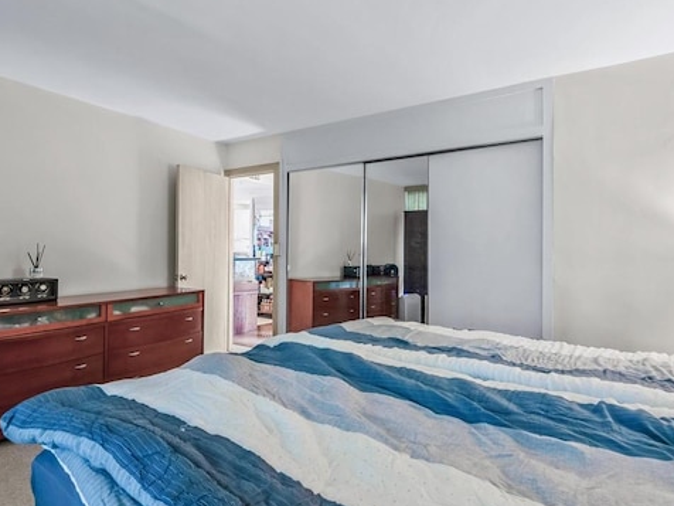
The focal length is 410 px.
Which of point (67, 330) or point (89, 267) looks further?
point (89, 267)

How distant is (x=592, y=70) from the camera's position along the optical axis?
2.77 meters

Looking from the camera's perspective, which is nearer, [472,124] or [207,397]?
[207,397]

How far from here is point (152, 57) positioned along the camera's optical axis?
9.10 feet

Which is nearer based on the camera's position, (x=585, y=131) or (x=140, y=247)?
(x=585, y=131)

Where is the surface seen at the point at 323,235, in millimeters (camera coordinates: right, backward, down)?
(-130, -4373, -180)

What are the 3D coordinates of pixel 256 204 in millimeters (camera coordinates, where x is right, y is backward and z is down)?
(-1369, -7261, -837)

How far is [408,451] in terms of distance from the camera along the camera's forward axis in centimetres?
104

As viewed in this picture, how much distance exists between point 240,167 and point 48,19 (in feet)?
8.60

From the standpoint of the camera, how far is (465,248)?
341 centimetres

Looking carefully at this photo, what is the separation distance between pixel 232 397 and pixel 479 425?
743mm

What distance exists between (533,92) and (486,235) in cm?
114

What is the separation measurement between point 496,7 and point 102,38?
228 cm

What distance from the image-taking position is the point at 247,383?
4.69 ft

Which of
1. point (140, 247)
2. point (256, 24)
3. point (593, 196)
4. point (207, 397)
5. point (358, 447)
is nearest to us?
point (358, 447)

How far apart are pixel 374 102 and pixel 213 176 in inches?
81.2

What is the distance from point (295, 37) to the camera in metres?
2.49

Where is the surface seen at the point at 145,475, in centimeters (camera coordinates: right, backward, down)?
(-41, -90, 47)

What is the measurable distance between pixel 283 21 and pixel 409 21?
704 millimetres

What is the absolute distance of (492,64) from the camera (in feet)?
9.03

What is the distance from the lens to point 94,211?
3785 millimetres

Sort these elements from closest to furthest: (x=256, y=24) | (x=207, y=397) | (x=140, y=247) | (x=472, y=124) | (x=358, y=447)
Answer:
(x=358, y=447), (x=207, y=397), (x=256, y=24), (x=472, y=124), (x=140, y=247)

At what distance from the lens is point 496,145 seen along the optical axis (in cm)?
324
